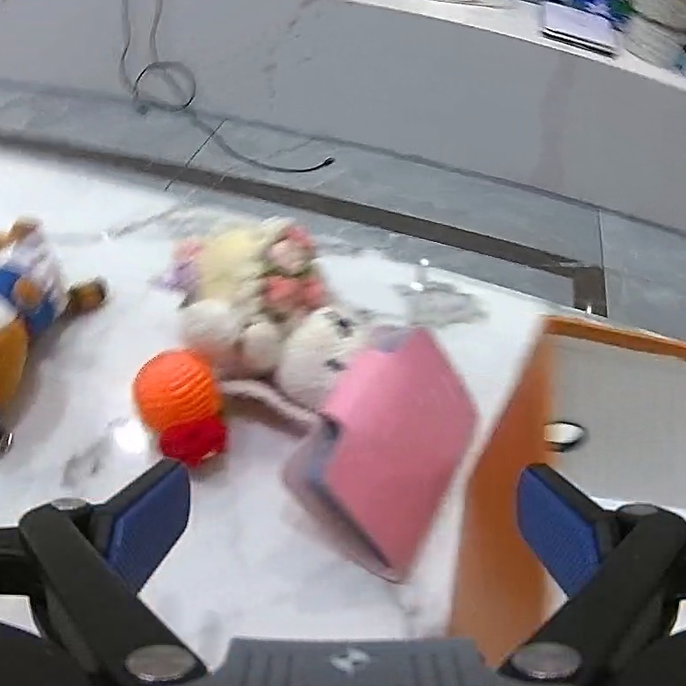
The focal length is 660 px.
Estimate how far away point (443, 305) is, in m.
0.41
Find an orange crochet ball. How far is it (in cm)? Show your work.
Location: (174, 389)
Edges: (133, 400), (214, 377)
Size in pixels = sqrt((214 - 133)^2 + (400 - 377)^2) = 84 px
Actual size: about 3.9 cm
Distance from the camera = focal length * actual size / size in pixels = 660 * 3.9 / 84 = 30.6 cm
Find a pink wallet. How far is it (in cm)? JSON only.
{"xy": [383, 452], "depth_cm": 27.1}
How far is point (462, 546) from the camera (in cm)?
28.5
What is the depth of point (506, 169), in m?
1.24
